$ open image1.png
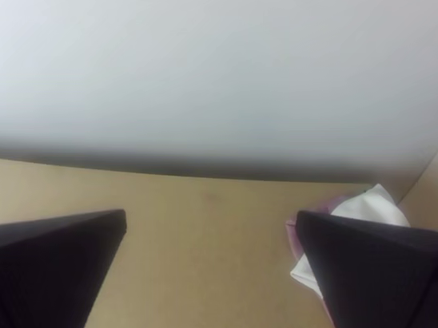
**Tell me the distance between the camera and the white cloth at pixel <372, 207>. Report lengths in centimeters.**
36.5 cm

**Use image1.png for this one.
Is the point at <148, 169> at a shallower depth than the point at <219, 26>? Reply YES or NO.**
NO

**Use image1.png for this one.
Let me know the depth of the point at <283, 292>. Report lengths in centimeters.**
35.1 cm

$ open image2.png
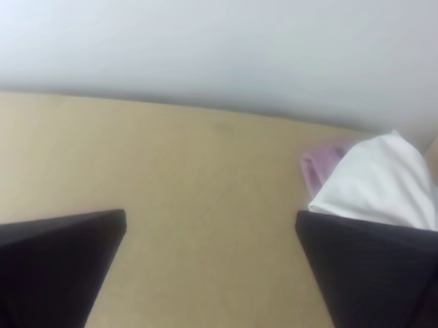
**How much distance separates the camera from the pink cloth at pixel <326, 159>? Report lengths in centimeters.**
37.0 cm

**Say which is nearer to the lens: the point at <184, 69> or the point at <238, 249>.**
the point at <238, 249>

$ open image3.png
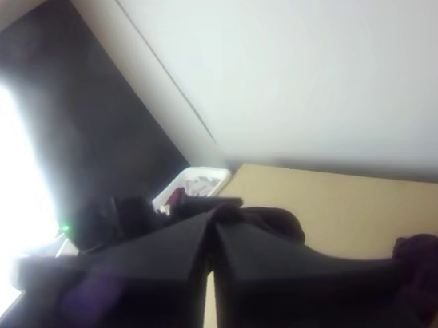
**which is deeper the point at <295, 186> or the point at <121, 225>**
the point at <295, 186>

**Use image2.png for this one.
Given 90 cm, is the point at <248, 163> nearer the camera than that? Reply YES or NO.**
YES

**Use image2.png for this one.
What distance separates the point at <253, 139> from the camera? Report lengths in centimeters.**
41.6 cm

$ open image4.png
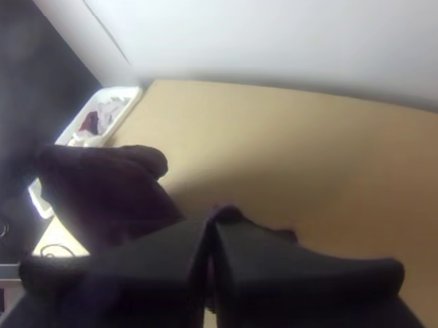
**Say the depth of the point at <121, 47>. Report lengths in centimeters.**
109.9 cm

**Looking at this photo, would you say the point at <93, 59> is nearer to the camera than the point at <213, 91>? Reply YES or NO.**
NO

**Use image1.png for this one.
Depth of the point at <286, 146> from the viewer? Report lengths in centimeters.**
58.1 cm

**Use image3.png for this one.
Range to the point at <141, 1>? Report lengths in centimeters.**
95.9 cm

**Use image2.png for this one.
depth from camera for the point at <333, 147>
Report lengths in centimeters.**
38.6 cm

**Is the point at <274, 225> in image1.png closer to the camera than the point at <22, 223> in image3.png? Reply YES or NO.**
YES

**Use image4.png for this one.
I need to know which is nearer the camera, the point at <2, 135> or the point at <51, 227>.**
the point at <51, 227>

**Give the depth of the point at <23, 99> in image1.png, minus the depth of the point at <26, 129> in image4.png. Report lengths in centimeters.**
-87.3 cm

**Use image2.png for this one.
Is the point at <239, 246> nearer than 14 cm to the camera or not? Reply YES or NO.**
NO

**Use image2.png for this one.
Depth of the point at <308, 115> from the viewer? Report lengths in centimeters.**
58.4 cm

